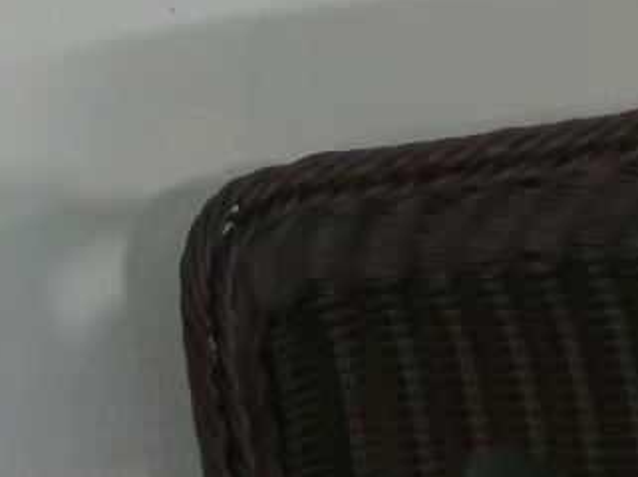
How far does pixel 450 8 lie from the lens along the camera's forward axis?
0.500 metres

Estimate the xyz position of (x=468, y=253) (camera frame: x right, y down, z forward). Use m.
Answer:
(0.056, 0.006, 0.468)

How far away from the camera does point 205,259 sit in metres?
0.371

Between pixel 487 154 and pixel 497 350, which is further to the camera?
pixel 497 350

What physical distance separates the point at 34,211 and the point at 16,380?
6.4 centimetres

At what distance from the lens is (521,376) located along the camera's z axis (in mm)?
480

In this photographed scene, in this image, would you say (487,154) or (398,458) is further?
(398,458)

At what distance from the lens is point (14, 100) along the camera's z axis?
17.90 inches

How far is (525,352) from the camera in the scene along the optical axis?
481mm

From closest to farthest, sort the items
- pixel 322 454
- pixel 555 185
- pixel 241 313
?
pixel 241 313, pixel 555 185, pixel 322 454

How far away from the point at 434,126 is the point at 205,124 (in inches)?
3.65

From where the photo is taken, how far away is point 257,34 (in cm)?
48.0

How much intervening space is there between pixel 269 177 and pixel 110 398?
5.17 inches

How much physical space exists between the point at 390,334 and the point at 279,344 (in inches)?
1.73

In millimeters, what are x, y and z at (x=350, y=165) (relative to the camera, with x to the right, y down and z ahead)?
(10, -22, 377)

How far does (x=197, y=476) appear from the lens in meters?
0.459

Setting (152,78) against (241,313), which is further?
(152,78)

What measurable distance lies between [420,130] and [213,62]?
0.286 ft

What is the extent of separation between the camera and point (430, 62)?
1.628ft

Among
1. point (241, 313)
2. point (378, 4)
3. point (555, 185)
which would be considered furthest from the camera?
point (378, 4)

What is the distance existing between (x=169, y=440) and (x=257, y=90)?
140 mm

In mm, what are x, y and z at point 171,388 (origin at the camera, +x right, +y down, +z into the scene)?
(-56, 57, 459)

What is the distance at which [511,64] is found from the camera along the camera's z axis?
19.82 inches
